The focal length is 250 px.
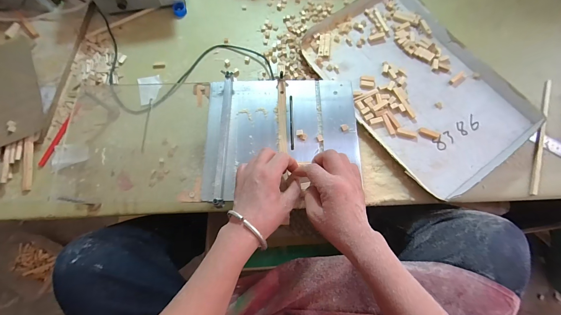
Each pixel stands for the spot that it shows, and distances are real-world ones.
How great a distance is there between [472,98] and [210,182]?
1.886ft

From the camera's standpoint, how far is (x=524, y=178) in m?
0.500

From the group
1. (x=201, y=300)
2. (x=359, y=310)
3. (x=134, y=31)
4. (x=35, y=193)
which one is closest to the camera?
(x=201, y=300)

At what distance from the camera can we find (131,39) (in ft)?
2.057

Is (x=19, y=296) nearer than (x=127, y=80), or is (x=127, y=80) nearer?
(x=127, y=80)

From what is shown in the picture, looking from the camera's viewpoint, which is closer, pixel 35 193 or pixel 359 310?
pixel 359 310

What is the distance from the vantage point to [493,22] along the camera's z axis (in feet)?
2.075

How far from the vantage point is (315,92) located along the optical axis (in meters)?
0.471

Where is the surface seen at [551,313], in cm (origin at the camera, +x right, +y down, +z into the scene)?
(107.0, 61.7, 100.2)

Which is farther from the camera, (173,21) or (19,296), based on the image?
(19,296)

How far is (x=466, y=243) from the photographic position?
15.18 inches

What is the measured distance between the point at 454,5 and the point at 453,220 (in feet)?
1.831

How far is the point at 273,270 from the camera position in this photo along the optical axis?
1.494 ft

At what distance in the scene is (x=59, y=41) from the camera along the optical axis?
1.997 ft

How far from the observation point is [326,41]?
584mm

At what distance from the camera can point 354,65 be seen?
57.9cm

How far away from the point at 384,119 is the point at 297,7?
370mm

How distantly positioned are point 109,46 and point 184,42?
180 mm

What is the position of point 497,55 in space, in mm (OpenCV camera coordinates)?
(519, -244, 606)

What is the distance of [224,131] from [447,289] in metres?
0.412

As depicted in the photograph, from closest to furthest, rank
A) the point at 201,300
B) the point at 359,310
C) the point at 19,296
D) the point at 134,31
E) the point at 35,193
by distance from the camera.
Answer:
the point at 201,300 → the point at 359,310 → the point at 35,193 → the point at 134,31 → the point at 19,296

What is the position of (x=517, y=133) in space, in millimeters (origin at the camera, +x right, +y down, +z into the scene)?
(484, -50, 518)

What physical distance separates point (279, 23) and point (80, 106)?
50.2 centimetres
